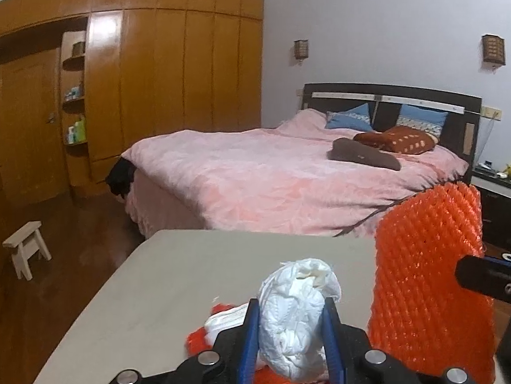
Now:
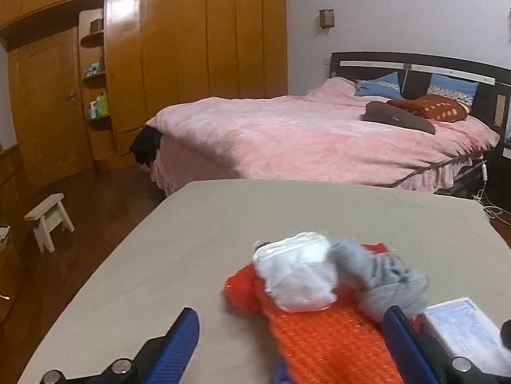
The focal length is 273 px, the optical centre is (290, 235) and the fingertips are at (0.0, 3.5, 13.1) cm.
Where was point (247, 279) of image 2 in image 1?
[202, 339]
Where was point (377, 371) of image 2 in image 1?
out of view
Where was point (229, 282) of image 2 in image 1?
[190, 338]
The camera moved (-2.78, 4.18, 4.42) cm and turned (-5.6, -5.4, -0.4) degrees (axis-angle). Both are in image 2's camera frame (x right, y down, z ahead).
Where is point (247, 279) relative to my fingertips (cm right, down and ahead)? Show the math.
Same point in image 1: (202, 339)
Lens distortion: too large to triangulate
Depth by eye: about 21.9 cm
Right of the camera = (x - centre x) * depth / focal length = (247 - 290) * 21.9 / 273 = -3.4 cm
Down from the camera = (y - centre y) * depth / focal length = (279 - 235) * 21.9 / 273 = 3.5 cm
Offset = (right, down, depth) - fingertips = (-3.4, 3.5, 21.9) - (0.0, 3.5, 13.1) = (-3.4, 0.0, 8.8) cm
Between the fingers? no
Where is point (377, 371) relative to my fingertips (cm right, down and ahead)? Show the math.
Same point in image 1: out of view, so can't triangulate
Depth by eye: about 13.4 cm
Right of the camera: about 4.9 cm
Down from the camera: about 7.6 cm
Offset = (right, down, depth) - fingertips = (4.9, 7.6, 13.4) - (0.0, 3.5, 13.1) = (4.9, 4.1, 0.3) cm
Between the fingers? no
